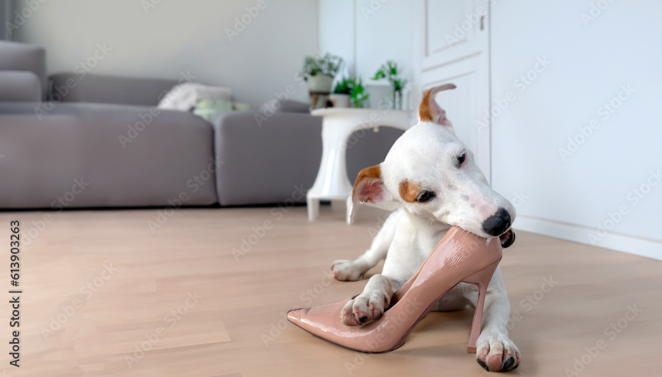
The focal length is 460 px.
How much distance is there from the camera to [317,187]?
2.61m

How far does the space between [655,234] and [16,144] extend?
3.24m

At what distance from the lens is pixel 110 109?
119 inches

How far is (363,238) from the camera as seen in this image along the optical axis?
198 cm

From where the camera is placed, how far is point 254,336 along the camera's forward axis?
0.83 meters

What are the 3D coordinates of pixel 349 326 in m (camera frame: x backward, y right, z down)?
(-0.76, 0.03, 0.23)

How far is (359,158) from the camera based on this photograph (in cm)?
337

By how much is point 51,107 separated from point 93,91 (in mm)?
2509

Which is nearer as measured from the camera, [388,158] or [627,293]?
[388,158]

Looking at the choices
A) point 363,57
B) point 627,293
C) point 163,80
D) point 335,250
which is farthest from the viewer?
point 163,80

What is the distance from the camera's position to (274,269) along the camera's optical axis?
1.40 metres

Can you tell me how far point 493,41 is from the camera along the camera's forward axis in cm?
234

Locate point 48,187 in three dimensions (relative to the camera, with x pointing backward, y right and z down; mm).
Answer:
(-2822, -1720, -8)

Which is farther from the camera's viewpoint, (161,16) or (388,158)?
(161,16)

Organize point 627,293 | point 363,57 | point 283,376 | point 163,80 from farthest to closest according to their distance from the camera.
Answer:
1. point 163,80
2. point 363,57
3. point 627,293
4. point 283,376

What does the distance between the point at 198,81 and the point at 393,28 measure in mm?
3055

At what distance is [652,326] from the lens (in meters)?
0.88

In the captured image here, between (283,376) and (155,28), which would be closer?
(283,376)

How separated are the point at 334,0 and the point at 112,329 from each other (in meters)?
5.37

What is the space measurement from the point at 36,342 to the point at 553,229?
1.92m

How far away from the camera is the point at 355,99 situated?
369 cm

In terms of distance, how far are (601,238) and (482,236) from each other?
1352 millimetres

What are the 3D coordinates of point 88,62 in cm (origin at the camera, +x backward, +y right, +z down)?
(-543, -284, -147)
